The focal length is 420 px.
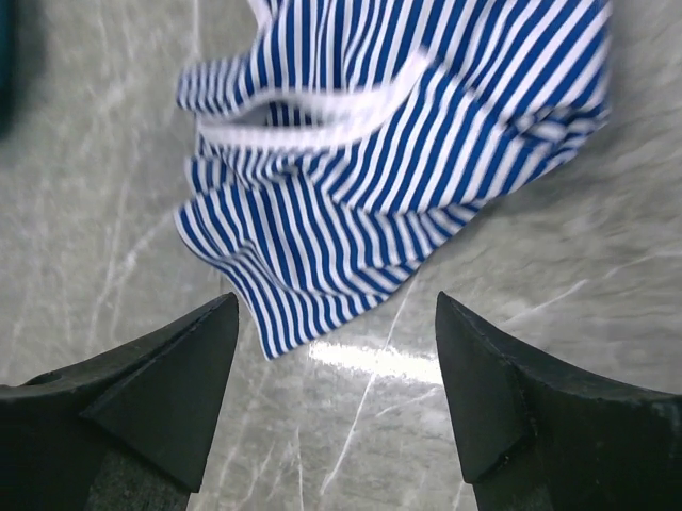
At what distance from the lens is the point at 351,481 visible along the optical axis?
282 mm

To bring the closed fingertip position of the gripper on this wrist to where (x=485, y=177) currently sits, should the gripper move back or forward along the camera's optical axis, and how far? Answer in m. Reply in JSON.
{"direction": "forward", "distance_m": 0.048}

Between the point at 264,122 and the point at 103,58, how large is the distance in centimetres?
24.6

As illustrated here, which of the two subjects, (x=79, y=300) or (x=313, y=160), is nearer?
(x=313, y=160)

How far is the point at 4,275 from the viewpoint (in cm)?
49.5

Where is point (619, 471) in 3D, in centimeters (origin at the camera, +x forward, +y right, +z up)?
(5.2, 3.4, -2.8)

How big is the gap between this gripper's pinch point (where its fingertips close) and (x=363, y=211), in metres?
0.109

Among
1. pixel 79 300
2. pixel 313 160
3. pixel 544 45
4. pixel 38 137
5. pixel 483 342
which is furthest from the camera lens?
pixel 38 137

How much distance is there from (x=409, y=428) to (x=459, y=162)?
167mm

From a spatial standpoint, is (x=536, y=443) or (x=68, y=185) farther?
(x=68, y=185)

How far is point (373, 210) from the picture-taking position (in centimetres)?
23.8

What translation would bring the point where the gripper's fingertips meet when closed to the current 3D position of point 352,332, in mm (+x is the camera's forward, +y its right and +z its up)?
(132, 7, -35)

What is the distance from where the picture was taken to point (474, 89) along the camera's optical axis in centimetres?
20.9

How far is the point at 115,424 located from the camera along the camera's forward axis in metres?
0.074

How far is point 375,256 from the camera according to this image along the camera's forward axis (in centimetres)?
25.2

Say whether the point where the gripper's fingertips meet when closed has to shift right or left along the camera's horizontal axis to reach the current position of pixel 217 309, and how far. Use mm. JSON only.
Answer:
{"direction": "left", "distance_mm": 35}

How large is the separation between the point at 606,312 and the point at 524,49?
0.450ft

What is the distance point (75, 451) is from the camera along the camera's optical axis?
0.063 metres

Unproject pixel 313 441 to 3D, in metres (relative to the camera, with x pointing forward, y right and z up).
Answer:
(0.296, -0.025, -0.133)

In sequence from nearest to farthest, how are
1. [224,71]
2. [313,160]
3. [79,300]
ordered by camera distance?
[313,160] → [224,71] → [79,300]

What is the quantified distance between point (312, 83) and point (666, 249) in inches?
8.34

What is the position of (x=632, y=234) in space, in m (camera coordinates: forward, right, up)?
(0.208, 0.142, 0.009)

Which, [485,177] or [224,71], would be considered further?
[224,71]

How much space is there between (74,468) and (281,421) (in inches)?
10.23

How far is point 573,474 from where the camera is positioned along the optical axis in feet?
0.200

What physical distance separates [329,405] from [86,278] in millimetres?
294

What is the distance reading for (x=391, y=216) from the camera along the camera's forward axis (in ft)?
0.809
